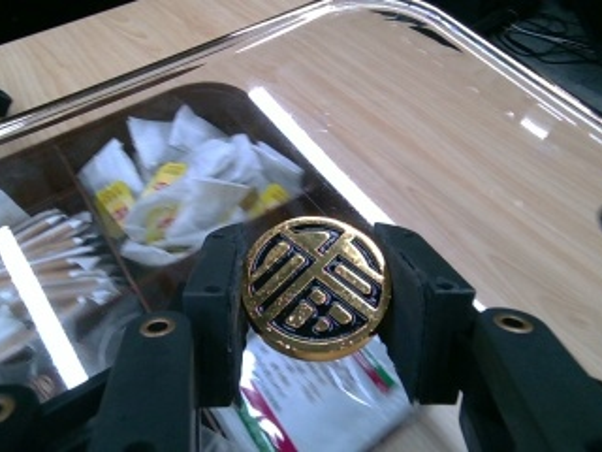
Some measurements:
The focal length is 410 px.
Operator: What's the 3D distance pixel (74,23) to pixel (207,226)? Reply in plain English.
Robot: They're about 38.5 cm apart.
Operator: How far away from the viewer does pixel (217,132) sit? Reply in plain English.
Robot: Its depth is about 30.6 cm.
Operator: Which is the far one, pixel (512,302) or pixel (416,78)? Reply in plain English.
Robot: Pixel (416,78) is deeper.
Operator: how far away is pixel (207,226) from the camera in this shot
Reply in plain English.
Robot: Its depth is about 24.5 cm.
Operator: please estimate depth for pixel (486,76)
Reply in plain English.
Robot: About 41.4 cm.
